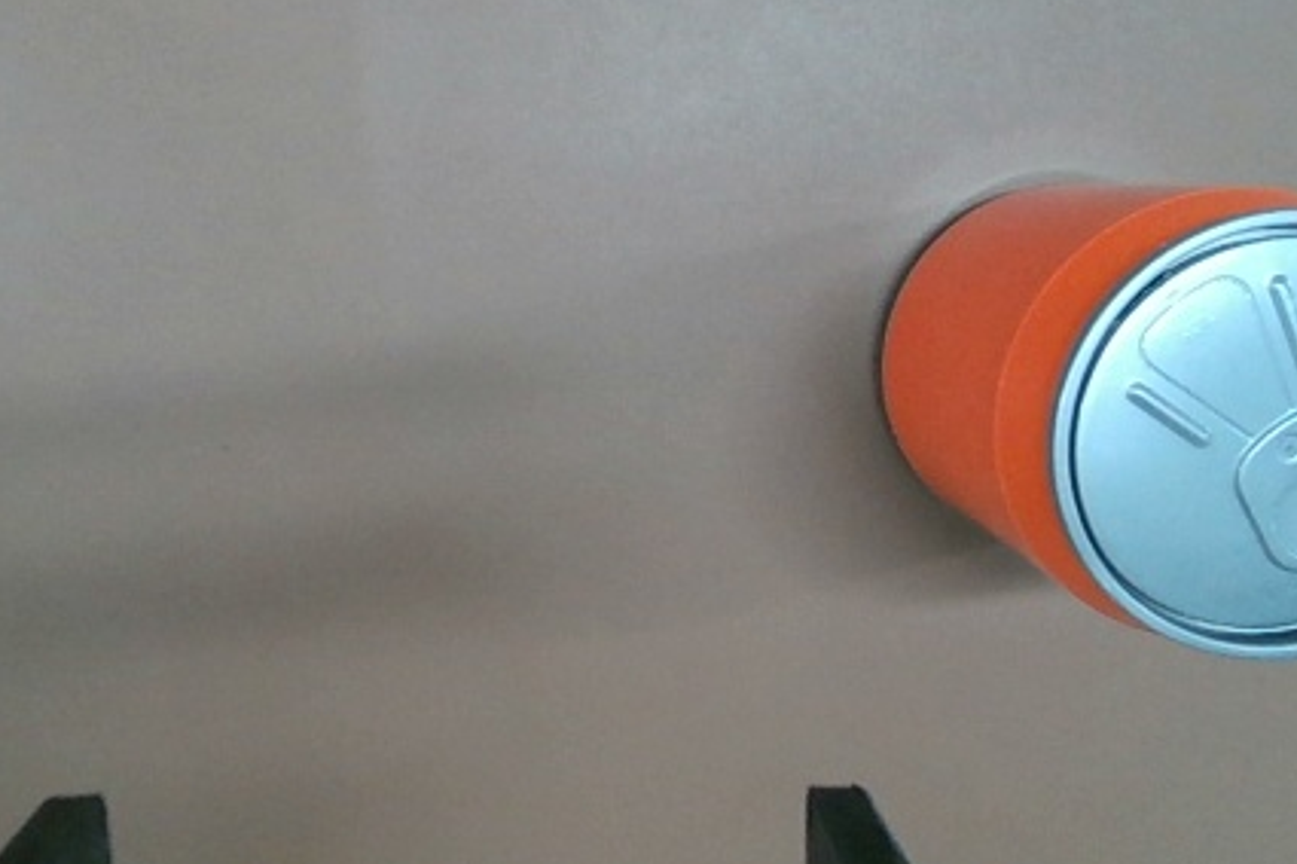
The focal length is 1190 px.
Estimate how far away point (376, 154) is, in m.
0.61
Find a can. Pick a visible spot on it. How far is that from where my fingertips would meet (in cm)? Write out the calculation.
Where the fingertips would meet: pixel (460, 807), depth ~ 16.4 cm
Can: pixel (1213, 401), depth ~ 42.4 cm
Ahead = object depth - fingertip depth = 42.4 - 16.4 = 26.0 cm
Right of the fingertips ~ 25.5 cm
Down from the fingertips ~ -5.1 cm
Total distance = sqrt(ahead**2 + right**2 + down**2) = sqrt(26.0**2 + 25.5**2 + (-5.1)**2) = 36.8 cm
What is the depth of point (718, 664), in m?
0.66
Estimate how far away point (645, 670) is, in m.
0.66
